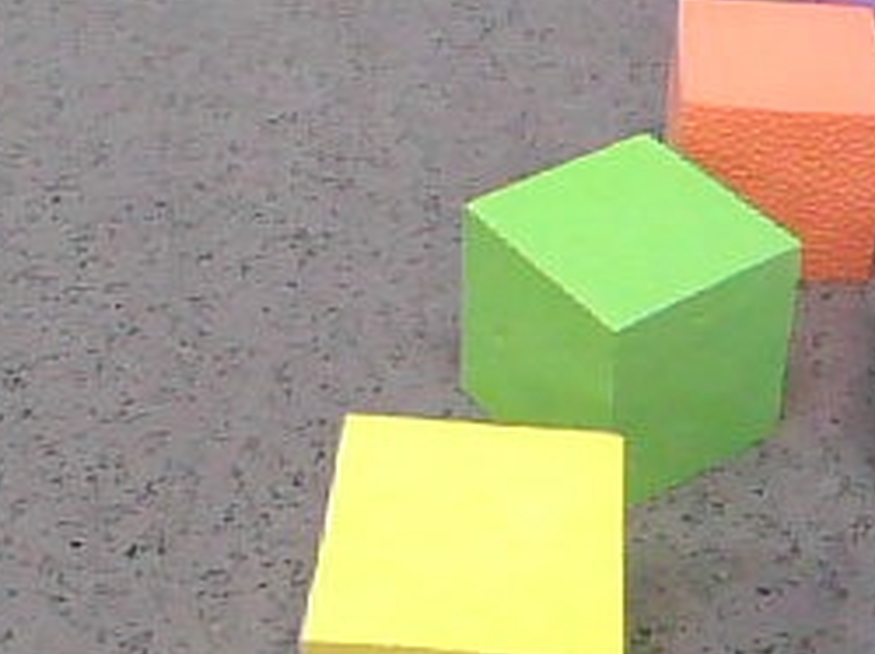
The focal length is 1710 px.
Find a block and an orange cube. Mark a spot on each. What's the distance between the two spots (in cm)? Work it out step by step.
Block: at (463, 620), depth: about 32.1 cm
Orange cube: at (782, 89), depth: about 48.4 cm
Difference in the image plane: about 13.5 cm
Depth difference = 48.4 - 32.1 = 16.3 cm
Total distance = sqrt(difference in the image plane^2 + depth difference^2) = sqrt(13.5^2 + 16.3^2) = 21.2 cm
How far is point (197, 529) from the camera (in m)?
0.422
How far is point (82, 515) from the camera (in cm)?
42.6
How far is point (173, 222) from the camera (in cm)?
52.9
